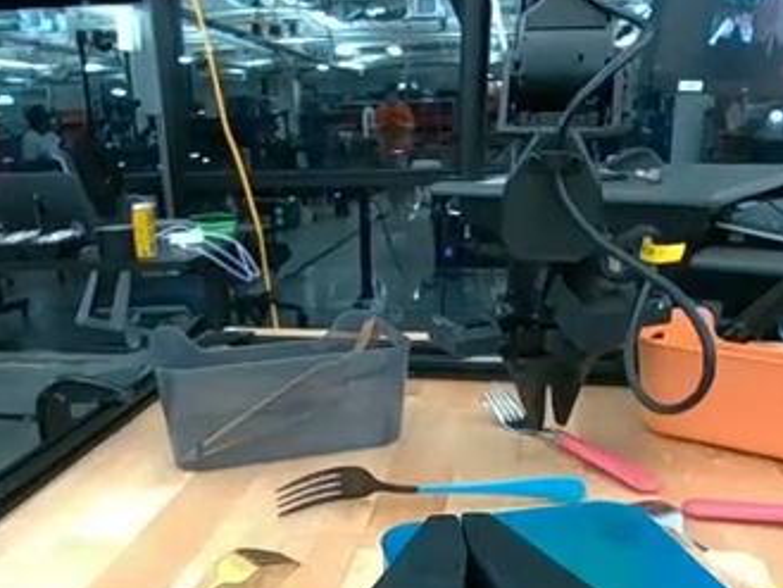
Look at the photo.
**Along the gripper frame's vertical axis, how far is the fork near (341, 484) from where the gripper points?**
17.1 centimeters down

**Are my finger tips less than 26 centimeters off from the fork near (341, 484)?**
no

